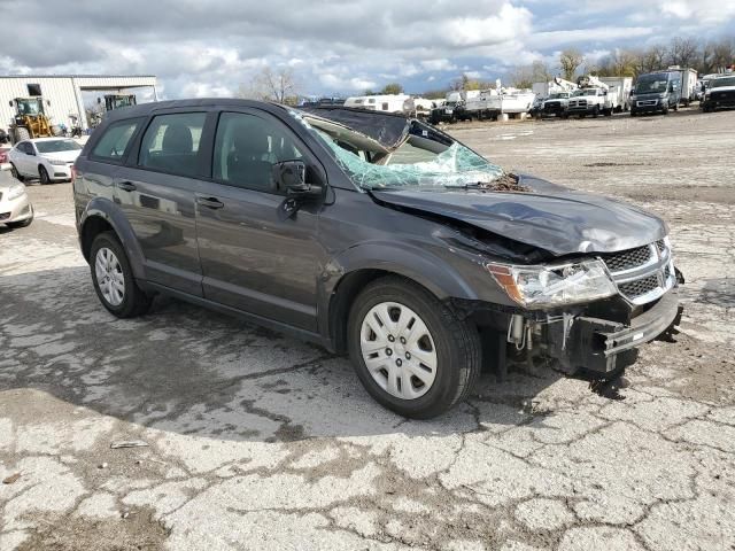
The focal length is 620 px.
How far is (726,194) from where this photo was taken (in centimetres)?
970

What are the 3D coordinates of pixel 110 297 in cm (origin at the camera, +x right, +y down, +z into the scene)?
(-229, 20, 555)

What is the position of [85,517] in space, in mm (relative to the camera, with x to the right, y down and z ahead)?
(-1264, 1084, 2793)

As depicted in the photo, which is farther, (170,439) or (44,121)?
(44,121)

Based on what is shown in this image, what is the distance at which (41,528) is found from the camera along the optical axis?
2738 millimetres

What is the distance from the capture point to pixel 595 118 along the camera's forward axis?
4031cm

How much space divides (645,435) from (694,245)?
14.3 feet

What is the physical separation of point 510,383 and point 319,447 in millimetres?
1292

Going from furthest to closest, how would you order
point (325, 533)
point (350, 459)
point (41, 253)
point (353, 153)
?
1. point (41, 253)
2. point (353, 153)
3. point (350, 459)
4. point (325, 533)

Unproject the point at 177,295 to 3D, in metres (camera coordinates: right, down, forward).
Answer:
(-1.48, 0.16, 4.84)

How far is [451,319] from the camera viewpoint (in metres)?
3.16

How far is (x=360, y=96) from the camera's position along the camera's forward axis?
41.0m

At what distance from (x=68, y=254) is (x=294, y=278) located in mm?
6061

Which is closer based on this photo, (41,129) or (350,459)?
(350,459)

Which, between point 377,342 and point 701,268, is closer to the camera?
point 377,342

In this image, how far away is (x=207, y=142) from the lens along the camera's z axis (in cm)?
443

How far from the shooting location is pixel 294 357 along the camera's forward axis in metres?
4.47

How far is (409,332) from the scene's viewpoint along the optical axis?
131 inches

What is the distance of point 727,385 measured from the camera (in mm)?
3695

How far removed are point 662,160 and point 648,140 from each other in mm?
6525

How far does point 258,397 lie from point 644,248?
7.94 feet

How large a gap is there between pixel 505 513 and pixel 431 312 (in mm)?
1016

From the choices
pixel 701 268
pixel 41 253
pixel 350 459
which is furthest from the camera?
pixel 41 253
